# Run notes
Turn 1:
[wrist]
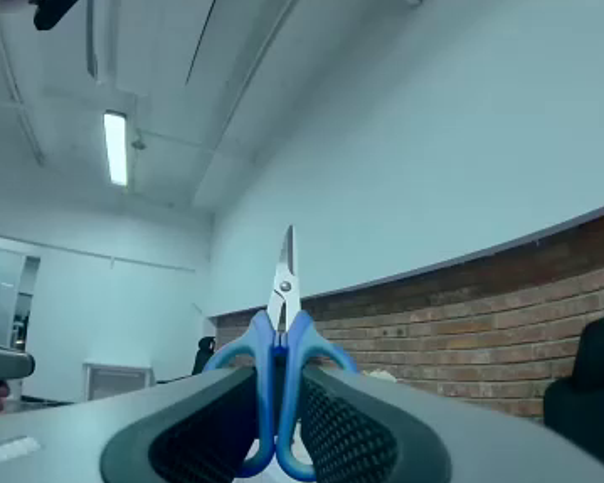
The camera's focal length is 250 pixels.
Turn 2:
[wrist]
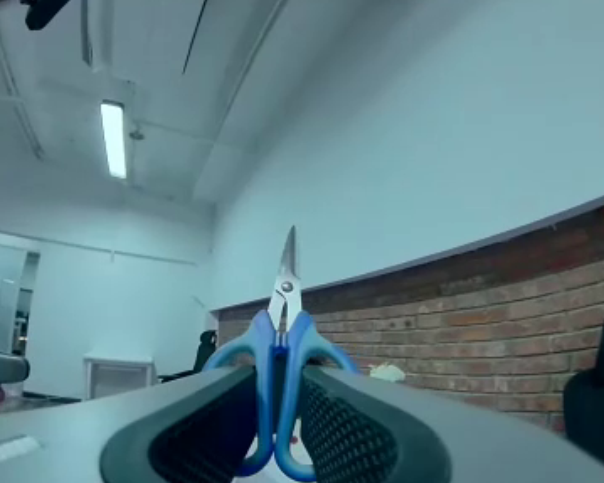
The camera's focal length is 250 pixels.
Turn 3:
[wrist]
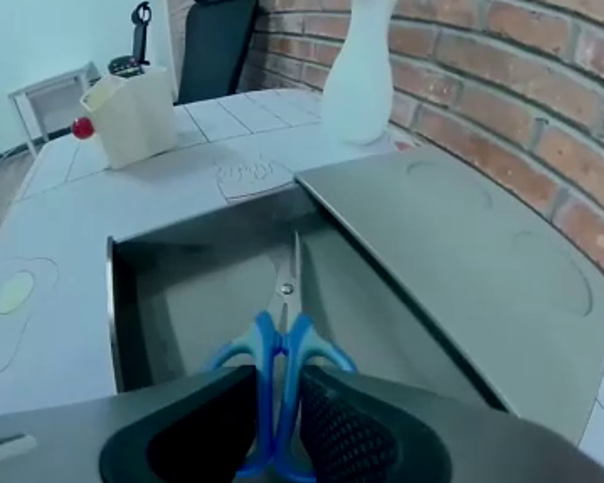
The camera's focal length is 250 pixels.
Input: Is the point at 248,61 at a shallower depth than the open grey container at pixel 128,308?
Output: Nope.
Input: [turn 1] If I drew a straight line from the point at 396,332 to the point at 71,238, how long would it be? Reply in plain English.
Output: roughly 3.94 m
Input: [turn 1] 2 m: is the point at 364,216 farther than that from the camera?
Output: Nope.
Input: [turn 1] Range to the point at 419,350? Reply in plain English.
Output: About 0.96 m.
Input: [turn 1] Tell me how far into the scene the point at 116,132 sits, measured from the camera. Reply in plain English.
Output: 1.90 m from the camera.
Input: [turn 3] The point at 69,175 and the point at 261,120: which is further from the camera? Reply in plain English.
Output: The point at 261,120, I'd say.
